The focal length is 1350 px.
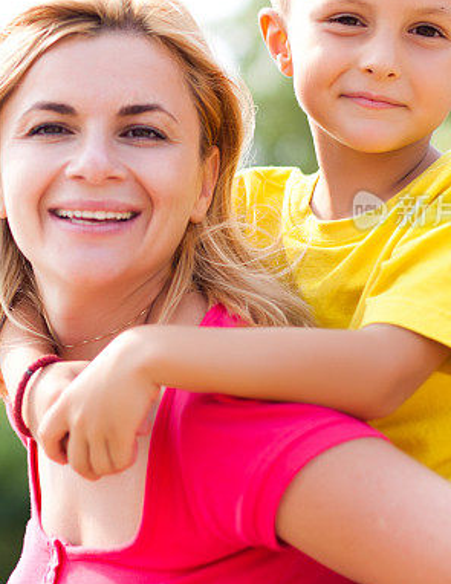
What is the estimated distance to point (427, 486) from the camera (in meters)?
1.64

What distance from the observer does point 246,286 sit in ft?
6.81

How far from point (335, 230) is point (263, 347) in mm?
506

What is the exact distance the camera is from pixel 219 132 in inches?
87.5

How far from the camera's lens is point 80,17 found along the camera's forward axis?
6.82ft

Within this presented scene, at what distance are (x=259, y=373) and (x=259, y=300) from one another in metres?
0.30

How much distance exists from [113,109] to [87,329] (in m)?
0.38

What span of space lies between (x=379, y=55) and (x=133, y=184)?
44 centimetres

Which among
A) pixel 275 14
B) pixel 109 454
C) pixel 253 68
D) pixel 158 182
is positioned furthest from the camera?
pixel 253 68

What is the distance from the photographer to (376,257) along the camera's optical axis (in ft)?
6.81

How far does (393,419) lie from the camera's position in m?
2.05

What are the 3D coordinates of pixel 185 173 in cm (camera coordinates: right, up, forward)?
(-6, 18, 206)

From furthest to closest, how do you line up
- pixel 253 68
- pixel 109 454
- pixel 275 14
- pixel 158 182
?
pixel 253 68
pixel 275 14
pixel 158 182
pixel 109 454

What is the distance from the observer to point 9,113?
6.90 ft

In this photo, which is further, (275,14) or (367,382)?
(275,14)

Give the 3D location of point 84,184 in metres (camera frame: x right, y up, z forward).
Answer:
(-0.21, 0.16, 1.97)

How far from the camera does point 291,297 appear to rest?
6.78 feet

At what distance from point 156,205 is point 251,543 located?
54 centimetres

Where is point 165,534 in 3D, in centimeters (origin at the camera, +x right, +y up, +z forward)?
(-8, -33, 187)

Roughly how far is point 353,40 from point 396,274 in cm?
44

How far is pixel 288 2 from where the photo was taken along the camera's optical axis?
235cm

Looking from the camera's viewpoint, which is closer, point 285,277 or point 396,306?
point 396,306

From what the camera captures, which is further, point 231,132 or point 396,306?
point 231,132
